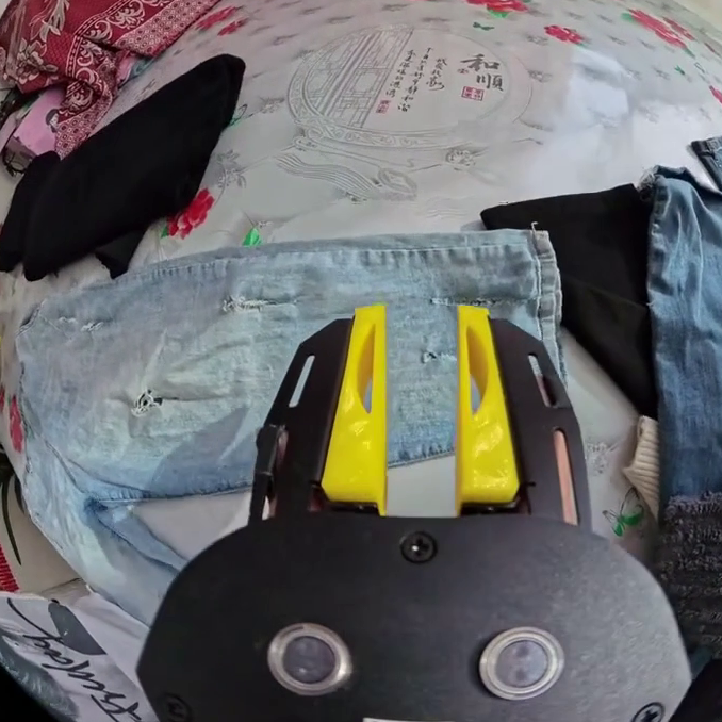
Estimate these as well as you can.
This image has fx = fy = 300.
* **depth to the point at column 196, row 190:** 15 inches
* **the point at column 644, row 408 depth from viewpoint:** 9 inches
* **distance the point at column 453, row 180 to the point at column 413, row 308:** 7 inches
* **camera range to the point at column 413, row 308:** 12 inches
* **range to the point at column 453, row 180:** 12 inches
